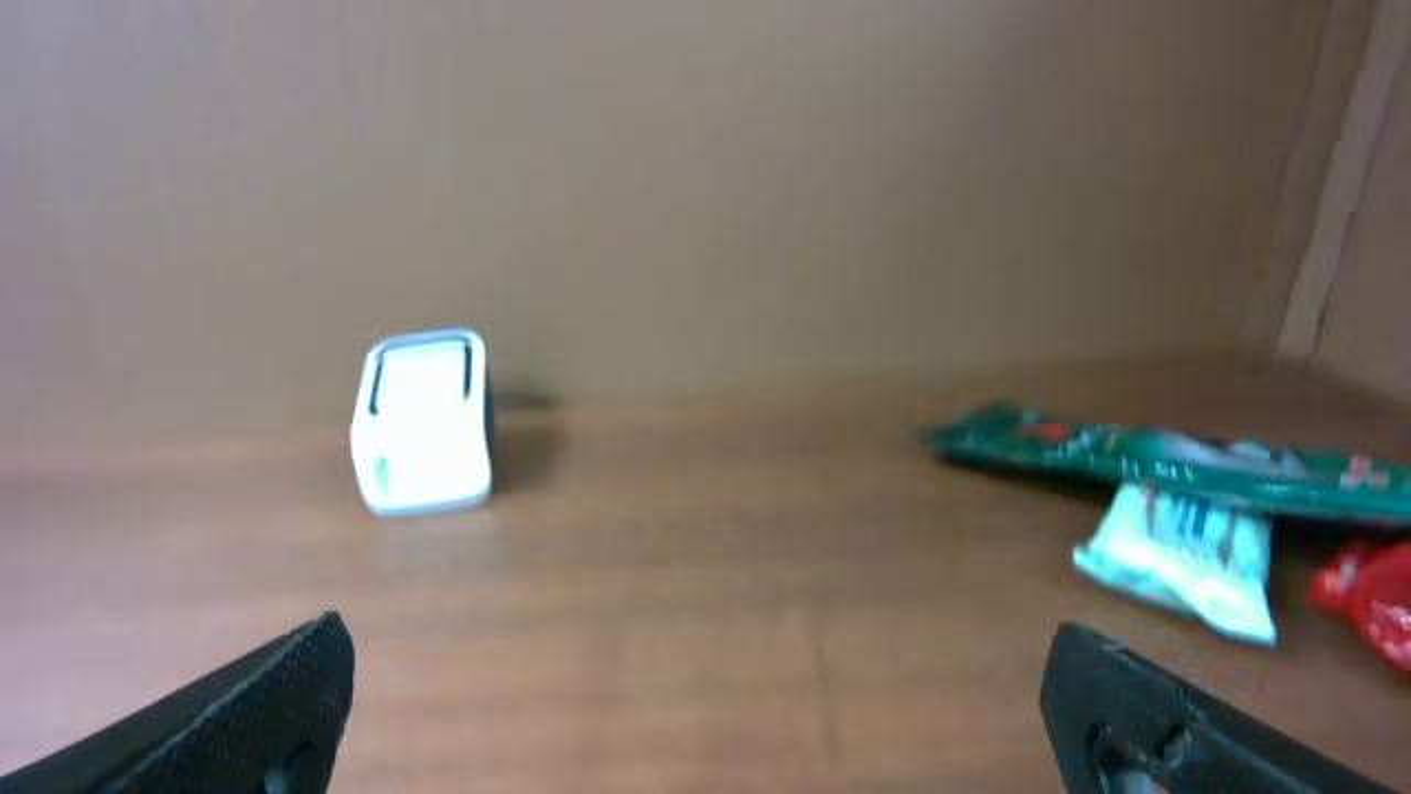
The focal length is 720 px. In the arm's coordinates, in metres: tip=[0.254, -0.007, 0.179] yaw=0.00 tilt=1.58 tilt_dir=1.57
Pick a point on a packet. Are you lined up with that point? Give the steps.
Packet: at (1319, 484)
Where the gripper would land if it went straight down: below the image
Offset right in the image: about 0.305 m
Offset up in the image: about 0.241 m
Image right, in the arm's axes = (cos(yaw), sin(yaw)) = (cos(0.00), sin(0.00)) = (1.000, 0.000)
Image up, in the arm's axes = (-sin(yaw), cos(yaw)) = (0.000, 1.000)
Move = offset right * image right + offset up * image up = 0.305 * (1.000, 0.000) + 0.241 * (0.000, 1.000) = (0.305, 0.241) m
New position = tip + move = (0.254, -0.007) + (0.305, 0.241) = (0.559, 0.234) m
Length of the move = sqrt(0.305^2 + 0.241^2) = 0.389 m
Lined up (within 0.02 m)? 0.389 >= 0.02, so no
